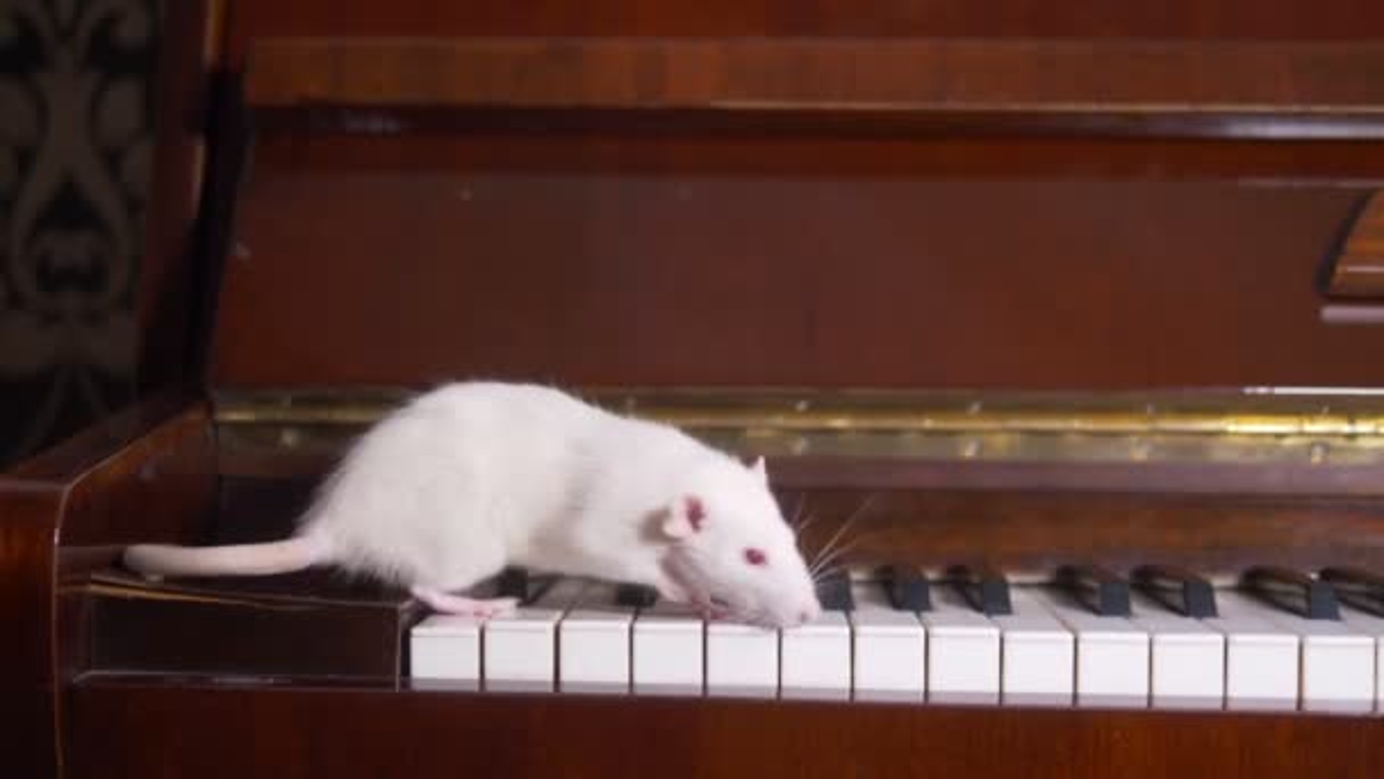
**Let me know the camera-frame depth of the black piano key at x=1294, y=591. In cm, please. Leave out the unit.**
76.5

